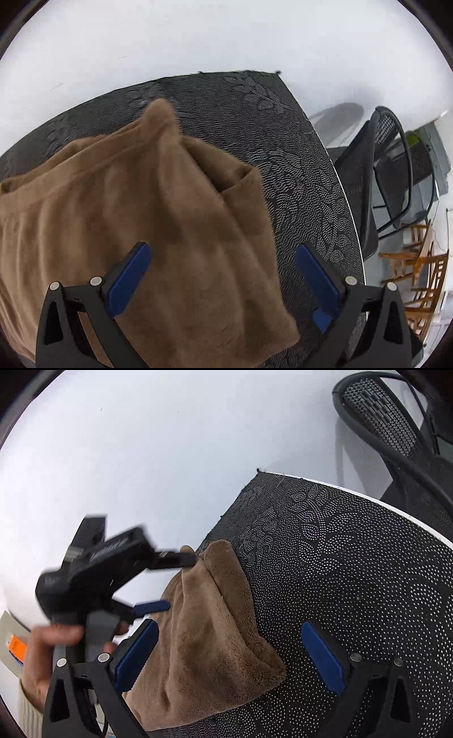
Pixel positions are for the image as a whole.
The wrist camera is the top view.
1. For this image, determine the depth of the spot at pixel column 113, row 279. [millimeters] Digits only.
61
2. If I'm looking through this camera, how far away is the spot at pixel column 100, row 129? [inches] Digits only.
7
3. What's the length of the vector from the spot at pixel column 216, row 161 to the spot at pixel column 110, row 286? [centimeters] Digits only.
16
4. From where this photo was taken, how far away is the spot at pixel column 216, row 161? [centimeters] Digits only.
19
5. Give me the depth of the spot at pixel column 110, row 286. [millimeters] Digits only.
55
